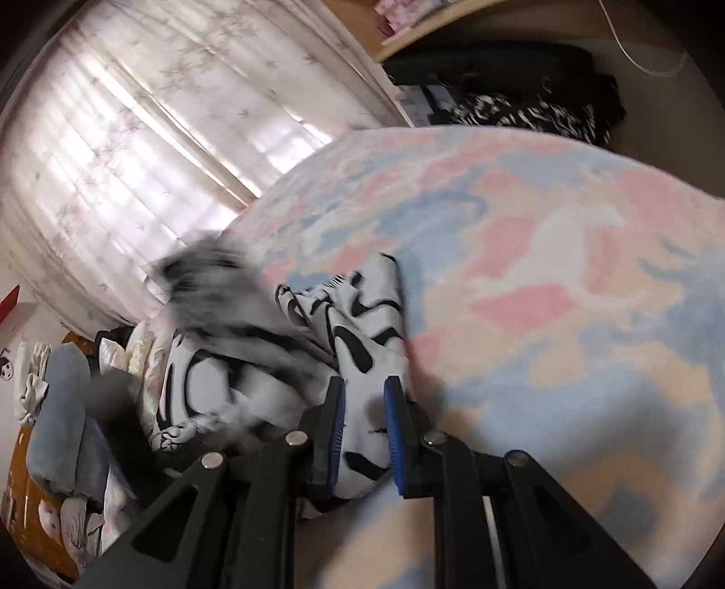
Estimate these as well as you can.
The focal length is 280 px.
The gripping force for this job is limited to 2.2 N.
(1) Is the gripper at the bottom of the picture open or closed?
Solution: The gripper is open, with a visible gap between its two jaws.
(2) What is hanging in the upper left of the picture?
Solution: A light-coloured, patterned curtain is hanging there, with light showing through it.
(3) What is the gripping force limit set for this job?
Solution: 2.2 N
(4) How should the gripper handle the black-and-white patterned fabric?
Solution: It should pinch a raised fold of the fabric gently and lift it slowly so that it does not snag or slip.
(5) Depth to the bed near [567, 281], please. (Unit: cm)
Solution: 14.6
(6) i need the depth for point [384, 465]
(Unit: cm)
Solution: 14.1
